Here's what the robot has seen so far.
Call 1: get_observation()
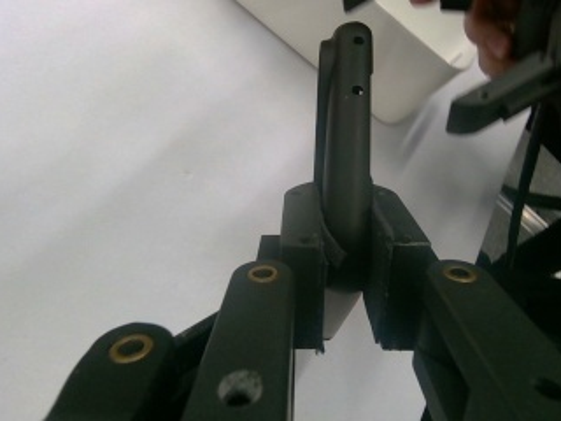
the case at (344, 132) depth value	10.0 cm
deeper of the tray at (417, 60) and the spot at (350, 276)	the tray at (417, 60)
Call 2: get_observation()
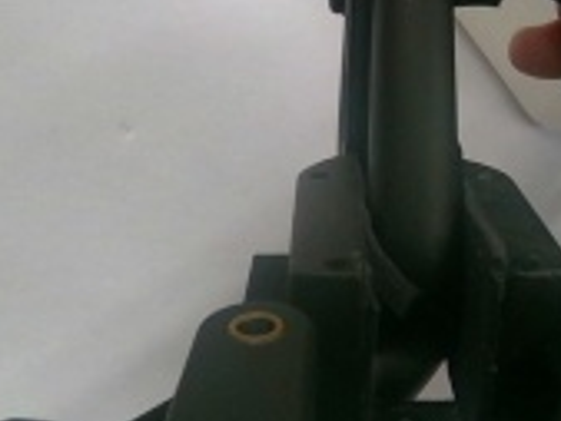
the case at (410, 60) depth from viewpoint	10.0 cm
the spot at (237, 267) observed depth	27.1 cm
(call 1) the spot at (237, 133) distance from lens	30.9 cm
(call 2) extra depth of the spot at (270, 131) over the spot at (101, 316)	4.4 cm
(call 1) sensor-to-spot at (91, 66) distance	28.6 cm
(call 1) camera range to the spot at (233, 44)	33.9 cm
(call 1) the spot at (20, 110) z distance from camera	25.8 cm
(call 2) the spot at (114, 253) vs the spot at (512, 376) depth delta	17.6 cm
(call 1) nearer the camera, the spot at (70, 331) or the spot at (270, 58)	the spot at (70, 331)
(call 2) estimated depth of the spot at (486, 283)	8.1 cm
